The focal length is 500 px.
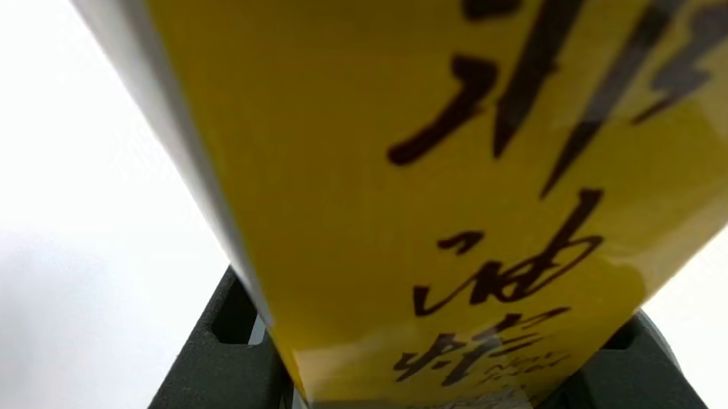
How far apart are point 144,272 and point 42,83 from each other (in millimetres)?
148

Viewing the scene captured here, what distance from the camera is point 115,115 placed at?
10.10 inches

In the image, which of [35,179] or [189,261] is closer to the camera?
[189,261]

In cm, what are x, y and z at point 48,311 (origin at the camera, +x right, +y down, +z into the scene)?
(-13.3, 4.5, 20.7)

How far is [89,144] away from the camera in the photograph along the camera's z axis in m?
0.250

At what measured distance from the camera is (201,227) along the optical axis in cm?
21.6

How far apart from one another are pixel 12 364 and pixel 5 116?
0.474 ft

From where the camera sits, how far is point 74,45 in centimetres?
29.0

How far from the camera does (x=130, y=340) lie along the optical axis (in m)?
0.195

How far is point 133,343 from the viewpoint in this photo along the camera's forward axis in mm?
194

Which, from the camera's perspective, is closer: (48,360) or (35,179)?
(48,360)

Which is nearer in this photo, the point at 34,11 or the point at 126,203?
the point at 126,203

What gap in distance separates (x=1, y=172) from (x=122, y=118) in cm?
6.6

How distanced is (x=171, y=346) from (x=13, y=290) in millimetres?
84

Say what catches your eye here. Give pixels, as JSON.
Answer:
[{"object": "box", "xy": [462, 125]}]

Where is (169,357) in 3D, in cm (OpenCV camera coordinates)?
(-7.5, 5.9, 18.9)

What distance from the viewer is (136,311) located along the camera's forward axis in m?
0.201

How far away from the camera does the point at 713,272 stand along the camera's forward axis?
0.176 metres
